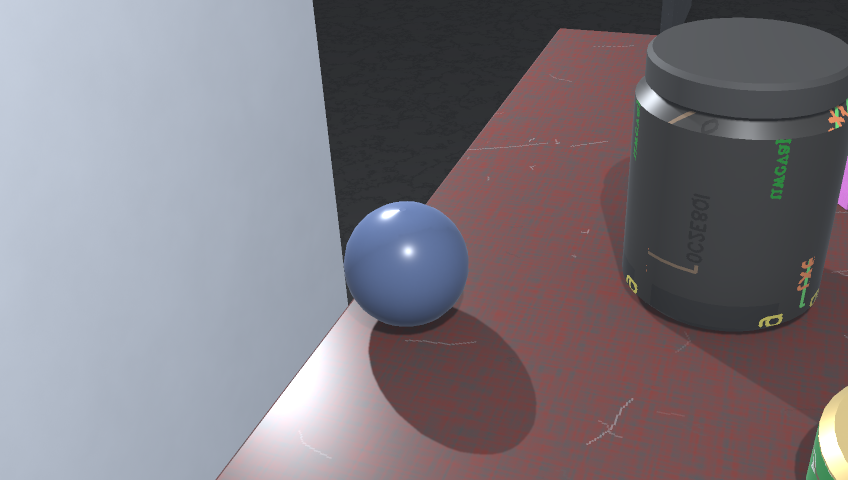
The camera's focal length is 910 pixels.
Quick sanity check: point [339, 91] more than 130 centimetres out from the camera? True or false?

True.

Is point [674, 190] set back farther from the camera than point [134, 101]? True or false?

False.

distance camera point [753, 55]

35.6 centimetres.

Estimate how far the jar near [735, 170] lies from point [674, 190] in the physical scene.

2.7 centimetres.

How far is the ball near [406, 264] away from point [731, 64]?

14.9 centimetres.

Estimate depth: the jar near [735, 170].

34.5 centimetres.

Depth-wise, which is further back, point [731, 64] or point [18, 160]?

Point [18, 160].

